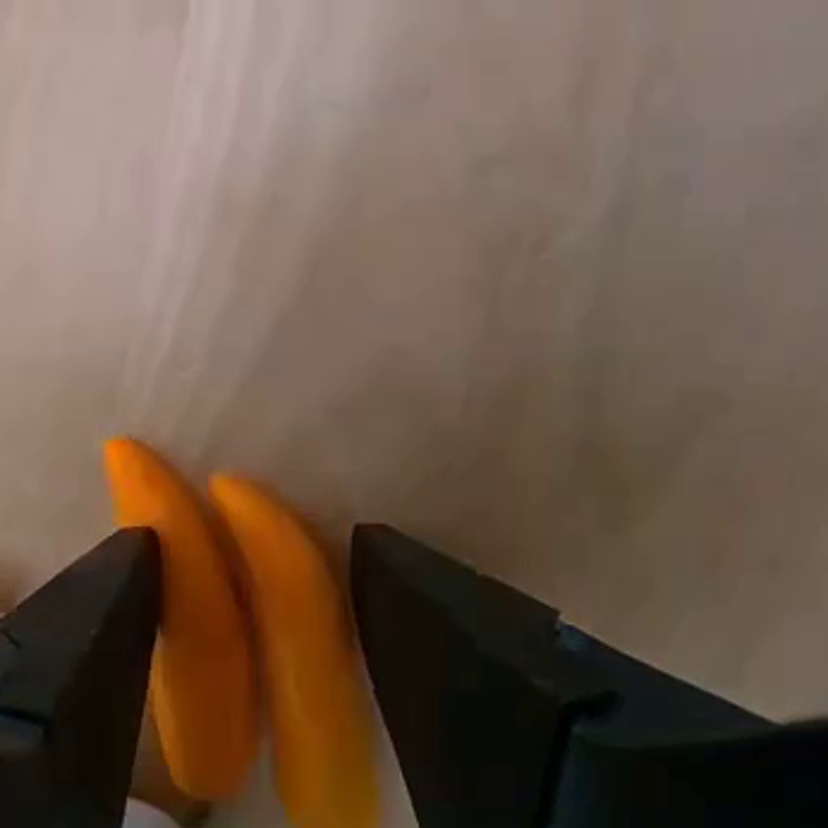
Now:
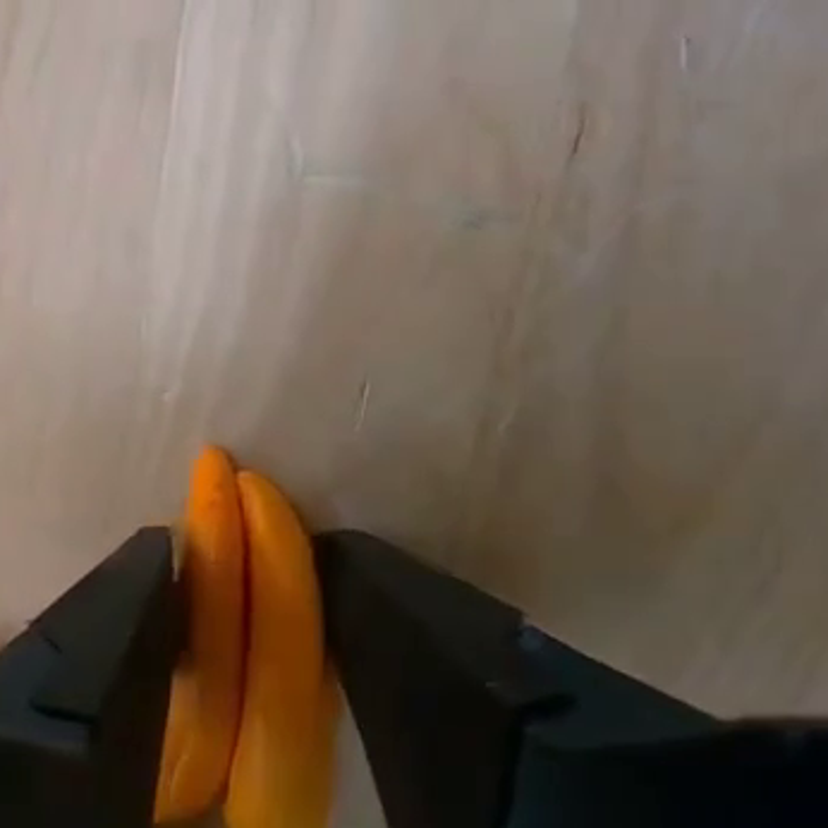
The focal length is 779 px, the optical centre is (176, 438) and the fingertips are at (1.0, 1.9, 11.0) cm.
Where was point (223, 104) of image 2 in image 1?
[239, 31]
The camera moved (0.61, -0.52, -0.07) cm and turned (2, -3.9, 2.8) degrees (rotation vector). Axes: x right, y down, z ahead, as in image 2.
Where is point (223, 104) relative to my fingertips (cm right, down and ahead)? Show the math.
In image 1: (239, 31)
Lens distortion: small
Corrected for the turn = (239, 31) rotated by (-2, 3.9, -2.8) degrees = (272, 59)
Parallax in x = 272 - 223 = 49 px
Pixels from centre = 272 - 176 = 96 px
Depth = (focal length * move right - pixels from centre * move ahead) / parallax = (779 * 0.61 - 96 * (-0.07)) / 49 = (475.19 - (-6.72)) / 49 = 481.91 / 49 = 9.8 cm
Right of the camera = (x - centre x) * depth / focal length = (223 - 176) * 9.8 / 779 = 0.6 cm
Down from the camera = (y - centre y) * depth / focal length = (104 - 438) * 9.8 / 779 = -4.2 cm
From the fingertips = (right, down, depth) - fingertips = (0.6, -4.2, 9.8) - (1.0, 1.9, 11.0) = (-0.4, -6.1, -1.2) cm
Would the fingertips close on that exact spot? no
